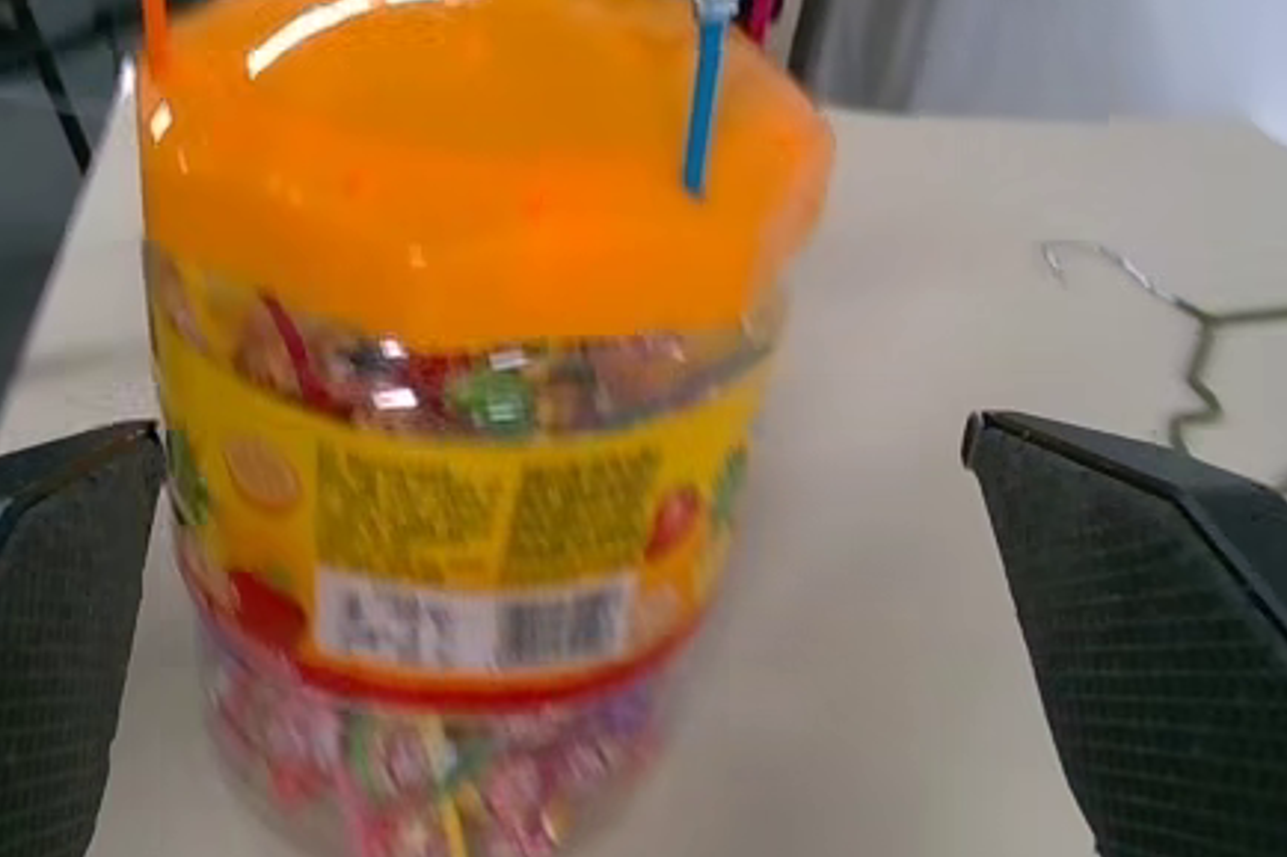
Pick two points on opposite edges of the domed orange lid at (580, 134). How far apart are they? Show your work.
Actual size ≈ 12.2 cm
Opposite edges: (142, 162), (820, 120)
Apparent size = √((820 − 142)² + (162 − 120)²) = 679 px
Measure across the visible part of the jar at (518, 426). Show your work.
Actual size ≈ 11.7 cm
Opposite edges: (152, 331), (741, 485)
Apparent size = √((741 − 152)² + (485 − 331)²) = 609 px
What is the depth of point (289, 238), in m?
0.184
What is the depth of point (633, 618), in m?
0.230
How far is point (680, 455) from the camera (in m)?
0.212
